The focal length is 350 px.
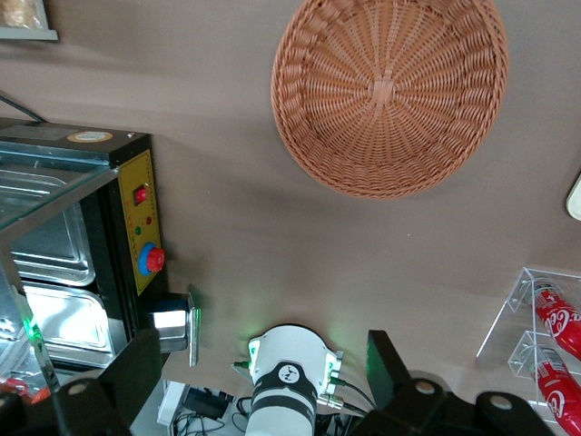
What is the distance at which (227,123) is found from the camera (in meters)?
0.551

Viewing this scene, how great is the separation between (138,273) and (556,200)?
67.9 cm

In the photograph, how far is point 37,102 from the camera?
0.576 meters

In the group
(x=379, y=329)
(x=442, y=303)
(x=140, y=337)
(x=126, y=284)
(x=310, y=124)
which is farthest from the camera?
(x=379, y=329)

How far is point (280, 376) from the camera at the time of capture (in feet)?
2.009

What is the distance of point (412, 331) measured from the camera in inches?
27.33

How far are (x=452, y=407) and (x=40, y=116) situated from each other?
0.715m

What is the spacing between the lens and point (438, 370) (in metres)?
0.732

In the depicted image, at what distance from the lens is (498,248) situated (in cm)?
58.8

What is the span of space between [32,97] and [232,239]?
1.318ft

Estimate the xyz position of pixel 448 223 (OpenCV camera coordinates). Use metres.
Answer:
(0.256, 0.002, 0.579)

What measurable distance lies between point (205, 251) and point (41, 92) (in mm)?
373

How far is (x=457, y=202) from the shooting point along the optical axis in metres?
0.561

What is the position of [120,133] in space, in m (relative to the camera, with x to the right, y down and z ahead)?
(-0.274, -0.141, 0.556)

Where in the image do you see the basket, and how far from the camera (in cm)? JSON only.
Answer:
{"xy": [390, 90], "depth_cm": 48.5}

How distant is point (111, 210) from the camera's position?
50.2cm

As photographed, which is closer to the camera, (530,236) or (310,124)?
(310,124)

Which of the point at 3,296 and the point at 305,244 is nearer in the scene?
the point at 3,296
